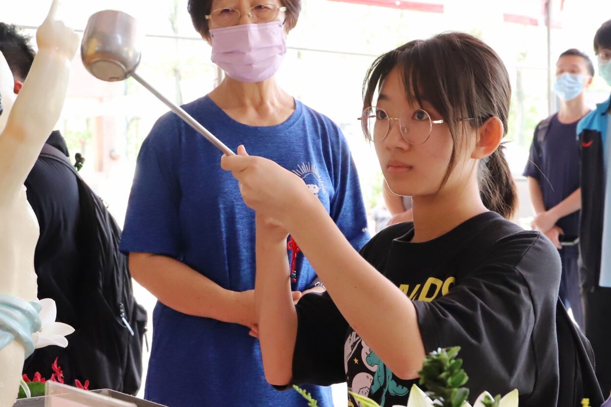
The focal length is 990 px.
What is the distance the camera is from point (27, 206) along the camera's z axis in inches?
39.8

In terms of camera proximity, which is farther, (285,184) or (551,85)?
(551,85)

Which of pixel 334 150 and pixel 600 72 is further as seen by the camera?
pixel 600 72

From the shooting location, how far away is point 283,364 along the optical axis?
117 centimetres

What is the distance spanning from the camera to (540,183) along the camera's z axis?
424 centimetres

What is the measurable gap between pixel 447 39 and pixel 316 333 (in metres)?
0.38

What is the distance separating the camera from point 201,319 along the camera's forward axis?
153 centimetres

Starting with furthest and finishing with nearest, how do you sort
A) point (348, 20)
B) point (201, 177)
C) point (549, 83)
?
point (348, 20) > point (549, 83) > point (201, 177)

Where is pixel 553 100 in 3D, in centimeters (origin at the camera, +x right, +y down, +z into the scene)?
(152, -63, 616)

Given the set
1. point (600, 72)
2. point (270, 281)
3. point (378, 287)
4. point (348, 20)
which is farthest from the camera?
point (348, 20)

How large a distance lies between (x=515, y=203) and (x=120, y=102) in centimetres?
500

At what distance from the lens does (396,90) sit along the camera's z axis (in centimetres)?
113

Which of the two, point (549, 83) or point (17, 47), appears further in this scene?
point (549, 83)

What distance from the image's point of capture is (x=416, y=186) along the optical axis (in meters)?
1.13

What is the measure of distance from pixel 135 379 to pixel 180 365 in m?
0.27

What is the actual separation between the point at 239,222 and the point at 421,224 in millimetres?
415

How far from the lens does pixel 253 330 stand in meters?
1.43

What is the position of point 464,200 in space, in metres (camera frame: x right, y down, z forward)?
(0.19, 0.00, 1.17)

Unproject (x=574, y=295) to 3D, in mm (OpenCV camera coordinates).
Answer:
(1250, 429, 4620)

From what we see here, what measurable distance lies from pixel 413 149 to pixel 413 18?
28.2ft

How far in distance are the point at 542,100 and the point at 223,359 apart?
17.1ft

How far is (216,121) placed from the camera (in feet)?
5.14

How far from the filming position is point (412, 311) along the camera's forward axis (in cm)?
94
